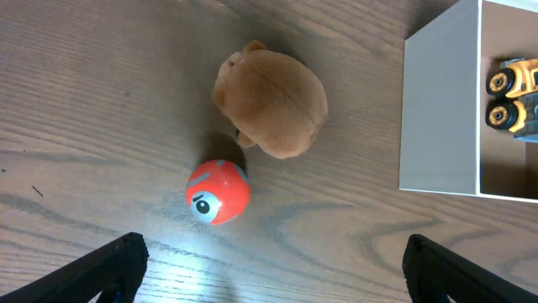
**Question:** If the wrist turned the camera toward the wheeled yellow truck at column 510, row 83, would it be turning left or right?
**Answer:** Right

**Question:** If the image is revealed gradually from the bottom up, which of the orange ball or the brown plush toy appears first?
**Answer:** The orange ball

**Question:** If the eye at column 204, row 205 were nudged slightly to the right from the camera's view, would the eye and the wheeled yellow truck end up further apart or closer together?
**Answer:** Closer together

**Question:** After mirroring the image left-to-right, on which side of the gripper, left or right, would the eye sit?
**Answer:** Right

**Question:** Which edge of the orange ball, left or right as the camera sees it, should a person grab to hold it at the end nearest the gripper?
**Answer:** Right

